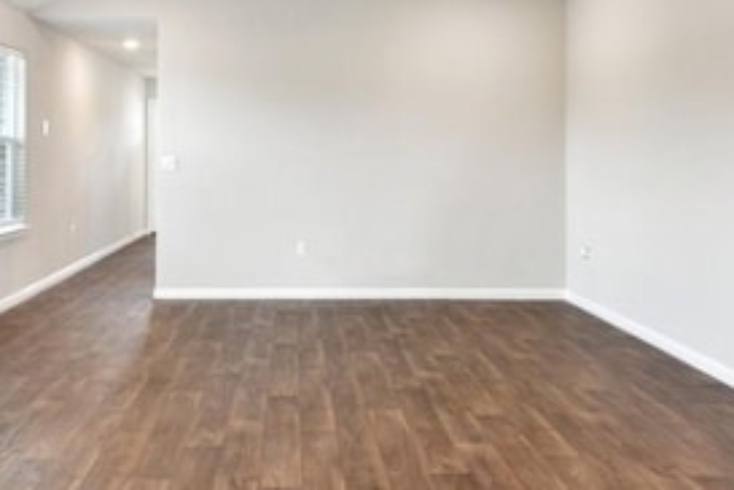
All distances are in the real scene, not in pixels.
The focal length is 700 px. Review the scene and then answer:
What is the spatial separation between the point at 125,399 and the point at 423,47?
365 cm

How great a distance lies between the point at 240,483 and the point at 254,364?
4.79 feet

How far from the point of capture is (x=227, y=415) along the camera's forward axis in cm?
337

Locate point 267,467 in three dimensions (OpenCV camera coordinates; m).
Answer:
(-0.41, 0.84, 2.86)

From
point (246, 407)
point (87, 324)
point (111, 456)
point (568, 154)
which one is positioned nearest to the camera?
point (111, 456)

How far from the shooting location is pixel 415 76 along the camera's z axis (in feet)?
18.9

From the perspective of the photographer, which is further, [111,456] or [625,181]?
[625,181]

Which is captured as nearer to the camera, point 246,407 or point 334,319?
point 246,407

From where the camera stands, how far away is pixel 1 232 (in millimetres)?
5130

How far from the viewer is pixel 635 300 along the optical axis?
4996 millimetres

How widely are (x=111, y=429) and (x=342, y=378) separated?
4.19ft

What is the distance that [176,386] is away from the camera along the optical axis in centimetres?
374

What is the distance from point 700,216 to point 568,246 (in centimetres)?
192

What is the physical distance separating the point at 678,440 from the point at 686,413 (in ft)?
1.18

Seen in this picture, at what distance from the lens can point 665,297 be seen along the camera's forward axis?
4611 mm

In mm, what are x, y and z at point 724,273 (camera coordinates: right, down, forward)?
(1844, 112, 3969)

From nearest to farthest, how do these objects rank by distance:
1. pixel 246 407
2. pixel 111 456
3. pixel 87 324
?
pixel 111 456
pixel 246 407
pixel 87 324

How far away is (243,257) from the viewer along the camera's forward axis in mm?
5833

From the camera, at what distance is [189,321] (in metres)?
5.09

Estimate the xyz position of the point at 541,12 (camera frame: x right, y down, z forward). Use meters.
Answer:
(1.42, -1.95, 5.79)

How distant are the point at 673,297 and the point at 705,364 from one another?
18.1 inches

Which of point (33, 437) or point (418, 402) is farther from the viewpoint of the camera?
point (418, 402)

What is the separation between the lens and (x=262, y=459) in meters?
2.93
